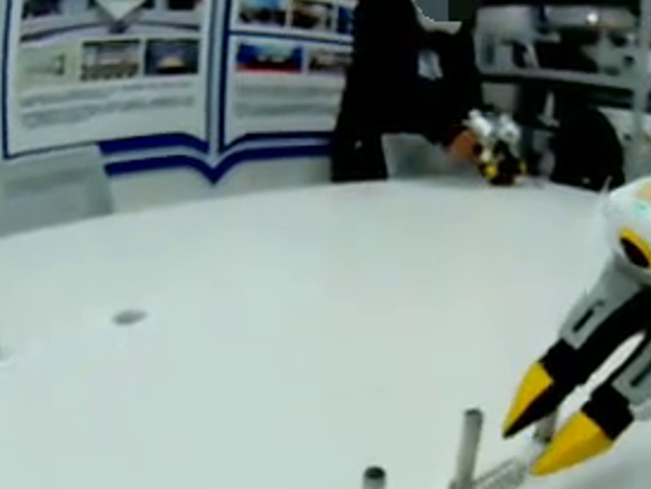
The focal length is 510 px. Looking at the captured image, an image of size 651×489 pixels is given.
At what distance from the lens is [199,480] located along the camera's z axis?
11.39 inches

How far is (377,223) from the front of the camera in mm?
963

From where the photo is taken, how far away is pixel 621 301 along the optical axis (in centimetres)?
25.6

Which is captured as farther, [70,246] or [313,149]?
[313,149]

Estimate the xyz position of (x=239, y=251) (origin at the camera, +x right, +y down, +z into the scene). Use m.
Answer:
(-0.130, 0.009, 0.761)

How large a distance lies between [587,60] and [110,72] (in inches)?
85.18

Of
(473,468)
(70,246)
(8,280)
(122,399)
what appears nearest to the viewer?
(473,468)

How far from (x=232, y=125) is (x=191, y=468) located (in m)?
2.246

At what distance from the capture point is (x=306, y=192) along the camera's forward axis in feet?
4.192

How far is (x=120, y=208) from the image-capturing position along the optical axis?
216.4 cm

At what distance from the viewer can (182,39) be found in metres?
2.116

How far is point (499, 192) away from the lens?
1394 millimetres

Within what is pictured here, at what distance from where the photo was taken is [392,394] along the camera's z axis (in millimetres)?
388

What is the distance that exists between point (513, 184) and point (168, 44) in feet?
5.236

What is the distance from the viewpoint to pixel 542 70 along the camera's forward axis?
221.4 cm

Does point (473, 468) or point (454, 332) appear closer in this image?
point (473, 468)

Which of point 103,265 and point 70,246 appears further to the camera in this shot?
point 70,246

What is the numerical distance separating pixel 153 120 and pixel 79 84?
39.4cm

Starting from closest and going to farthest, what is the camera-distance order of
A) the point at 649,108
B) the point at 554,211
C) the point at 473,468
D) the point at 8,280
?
the point at 473,468
the point at 8,280
the point at 554,211
the point at 649,108

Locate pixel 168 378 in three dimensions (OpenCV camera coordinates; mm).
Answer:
(-138, 109, 409)

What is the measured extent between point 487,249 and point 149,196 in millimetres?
1809

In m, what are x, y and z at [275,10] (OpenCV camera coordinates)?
(-0.285, -1.172, 2.344)

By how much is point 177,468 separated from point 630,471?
312mm
